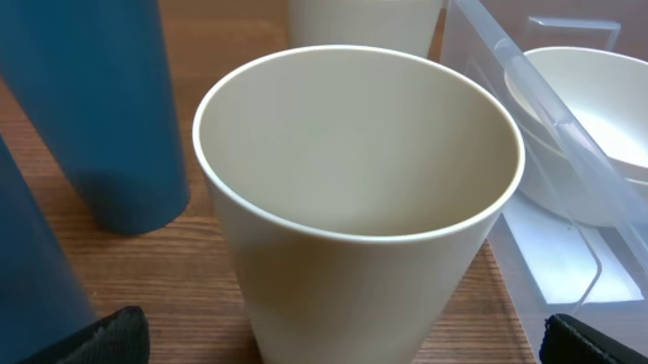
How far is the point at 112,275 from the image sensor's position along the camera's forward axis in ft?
0.861

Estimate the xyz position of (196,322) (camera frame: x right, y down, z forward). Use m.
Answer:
(-0.075, 0.083, 0.240)

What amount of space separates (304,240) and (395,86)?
0.082 metres

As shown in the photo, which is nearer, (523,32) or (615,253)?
(615,253)

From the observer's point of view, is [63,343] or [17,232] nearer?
[63,343]

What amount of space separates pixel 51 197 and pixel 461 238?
322mm

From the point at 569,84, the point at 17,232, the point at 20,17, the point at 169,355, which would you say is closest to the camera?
the point at 17,232

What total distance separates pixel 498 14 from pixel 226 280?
0.326 meters

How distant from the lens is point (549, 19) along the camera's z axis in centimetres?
36.2

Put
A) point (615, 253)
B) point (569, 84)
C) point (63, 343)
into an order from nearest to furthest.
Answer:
point (63, 343), point (615, 253), point (569, 84)

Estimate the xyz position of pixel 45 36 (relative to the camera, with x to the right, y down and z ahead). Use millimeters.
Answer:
(-122, -64, 183)

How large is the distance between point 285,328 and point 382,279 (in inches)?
1.69

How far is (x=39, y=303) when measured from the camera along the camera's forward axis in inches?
5.14

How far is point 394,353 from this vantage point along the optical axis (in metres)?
0.127

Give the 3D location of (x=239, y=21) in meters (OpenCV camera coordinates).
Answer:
(-0.116, -0.221, 0.564)

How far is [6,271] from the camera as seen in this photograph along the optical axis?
114 mm

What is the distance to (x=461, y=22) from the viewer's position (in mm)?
289

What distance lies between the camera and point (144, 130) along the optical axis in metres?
0.238

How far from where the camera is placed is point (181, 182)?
291 mm

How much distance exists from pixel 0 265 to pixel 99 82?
0.397 ft

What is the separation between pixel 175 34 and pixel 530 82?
0.464 metres

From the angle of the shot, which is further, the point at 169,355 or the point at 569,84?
the point at 569,84

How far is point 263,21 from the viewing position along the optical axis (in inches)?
22.36
